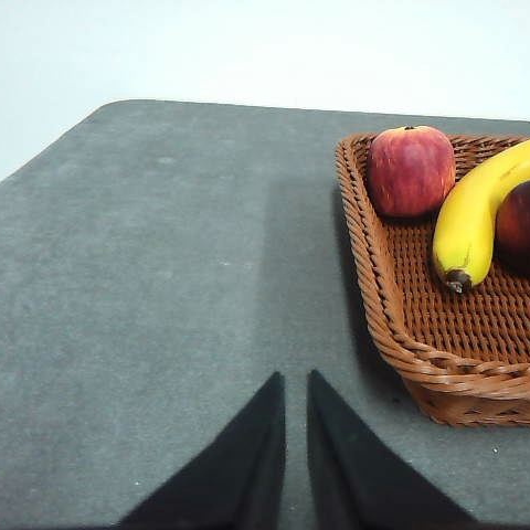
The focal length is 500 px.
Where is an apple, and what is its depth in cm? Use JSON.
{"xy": [410, 159], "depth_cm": 37.1}
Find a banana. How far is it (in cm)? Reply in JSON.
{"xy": [463, 237], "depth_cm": 32.6}
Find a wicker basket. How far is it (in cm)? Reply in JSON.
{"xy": [517, 350], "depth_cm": 29.2}
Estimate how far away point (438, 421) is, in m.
0.25
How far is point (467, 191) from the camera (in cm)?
37.1
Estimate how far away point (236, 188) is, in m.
0.48
